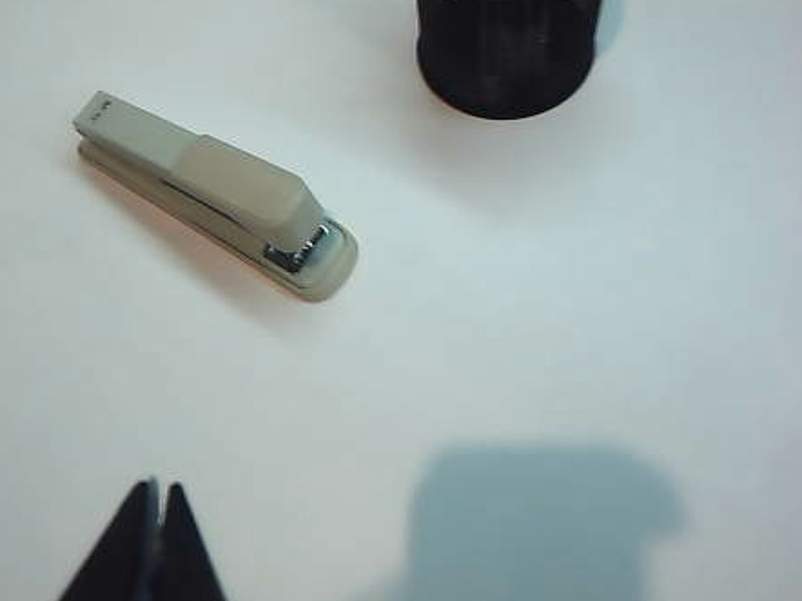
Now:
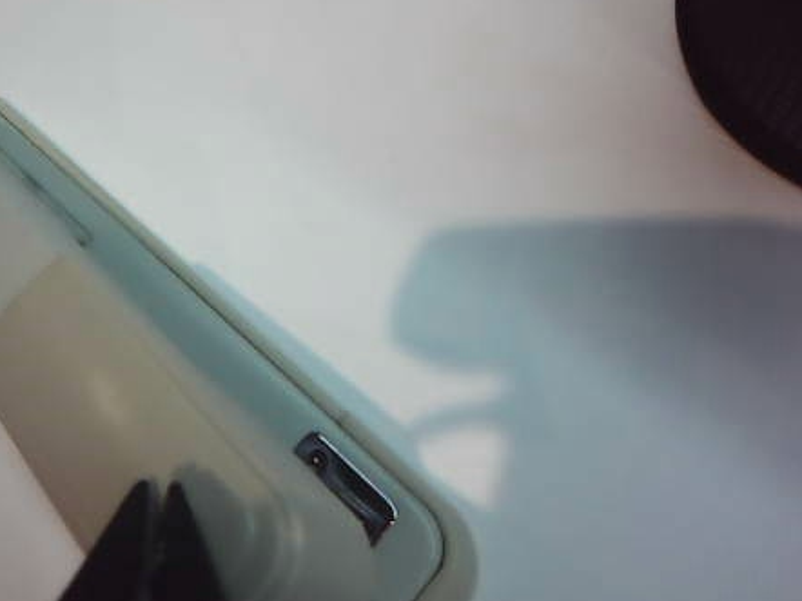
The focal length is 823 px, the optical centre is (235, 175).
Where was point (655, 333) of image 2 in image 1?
[415, 164]
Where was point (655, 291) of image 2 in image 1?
[414, 150]
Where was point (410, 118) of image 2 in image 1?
[321, 100]
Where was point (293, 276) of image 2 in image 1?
[277, 163]
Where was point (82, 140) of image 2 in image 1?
[172, 120]
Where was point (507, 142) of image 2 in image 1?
[359, 105]
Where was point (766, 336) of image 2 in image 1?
[450, 160]
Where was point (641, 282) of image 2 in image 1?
[409, 148]
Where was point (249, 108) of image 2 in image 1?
[251, 101]
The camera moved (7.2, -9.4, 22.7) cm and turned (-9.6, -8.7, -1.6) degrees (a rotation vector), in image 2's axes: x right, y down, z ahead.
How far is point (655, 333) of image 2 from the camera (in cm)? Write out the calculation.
Match in image 1: (415, 164)
Lens distortion: small
Corrected for the turn = (415, 164) rotated by (9.6, 8.7, 1.6) degrees = (558, 28)
Disparity in y = 28 − 333 = -305 px
Pixels from centre = 28 − 175 = -147 px
Depth = (focal length × move down − pixels from centre × move ahead) / disparity = (823 × (-9.4) − (-147) × 22.7) / (-305) = (-7736.2 − (-3336.9)) / (-305) = -4399.3 / (-305) = 14.4 cm
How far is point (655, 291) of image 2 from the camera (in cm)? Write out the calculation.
Match in image 1: (414, 150)
Lens distortion: small
Corrected for the turn = (414, 150) rotated by (9.6, 8.7, 1.6) degrees = (558, 12)
Disparity in y = 12 − 291 = -279 px
Pixels from centre = 12 − 175 = -163 px
Depth = (focal length × move down − pixels from centre × move ahead) / disparity = (823 × (-9.4) − (-163) × 22.7) / (-279) = (-7736.2 − (-3700.1)) / (-279) = -4036.1 / (-279) = 14.5 cm
